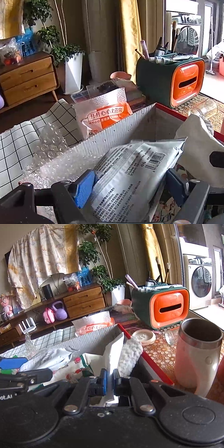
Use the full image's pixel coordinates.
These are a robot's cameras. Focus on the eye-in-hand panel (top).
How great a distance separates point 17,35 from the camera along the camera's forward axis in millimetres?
1306

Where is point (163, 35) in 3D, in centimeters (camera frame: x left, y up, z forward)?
(-43.4, 67.8, 141.0)

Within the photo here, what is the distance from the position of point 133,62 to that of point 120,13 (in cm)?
45.5

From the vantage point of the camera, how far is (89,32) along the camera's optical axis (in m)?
1.535

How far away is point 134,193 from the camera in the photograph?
4.43 inches

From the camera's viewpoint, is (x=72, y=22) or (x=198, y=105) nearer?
(x=198, y=105)

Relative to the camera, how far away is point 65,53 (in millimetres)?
1453

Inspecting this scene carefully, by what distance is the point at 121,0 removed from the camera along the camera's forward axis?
1245 mm

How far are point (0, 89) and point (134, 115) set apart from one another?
140.6 cm

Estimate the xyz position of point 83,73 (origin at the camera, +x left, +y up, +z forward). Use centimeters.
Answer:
(29.8, 39.9, 179.5)

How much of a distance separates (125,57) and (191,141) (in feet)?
4.521

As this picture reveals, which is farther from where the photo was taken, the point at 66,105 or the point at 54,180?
the point at 66,105

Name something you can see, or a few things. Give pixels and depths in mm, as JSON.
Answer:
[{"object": "wooden sideboard", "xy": [28, 79], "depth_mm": 1356}, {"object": "checked cloth", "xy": [2, 152], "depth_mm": 395}, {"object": "open box", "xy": [118, 127], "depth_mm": 282}, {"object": "silver printed pouch", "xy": [132, 176], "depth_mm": 123}]

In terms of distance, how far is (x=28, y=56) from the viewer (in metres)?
1.482

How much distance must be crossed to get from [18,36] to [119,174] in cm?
166.1

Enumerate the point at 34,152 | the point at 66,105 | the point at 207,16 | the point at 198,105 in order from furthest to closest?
the point at 207,16
the point at 66,105
the point at 198,105
the point at 34,152

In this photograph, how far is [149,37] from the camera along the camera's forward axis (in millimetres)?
1484

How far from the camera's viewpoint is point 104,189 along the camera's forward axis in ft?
0.390
